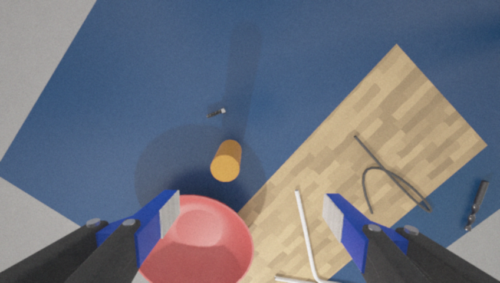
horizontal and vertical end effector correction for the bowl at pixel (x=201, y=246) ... left: 8.7 cm, down: 17.8 cm
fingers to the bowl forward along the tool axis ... 18.5 cm
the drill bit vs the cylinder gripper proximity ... the cylinder
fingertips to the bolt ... left: 5.0 cm, up: 5.2 cm, forward: 16.4 cm
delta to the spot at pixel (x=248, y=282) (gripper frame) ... left: 0.6 cm, down: 26.4 cm, forward: 19.9 cm
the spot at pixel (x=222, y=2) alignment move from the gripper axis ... left: 3.8 cm, up: 19.2 cm
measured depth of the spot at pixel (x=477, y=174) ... 31.0 cm
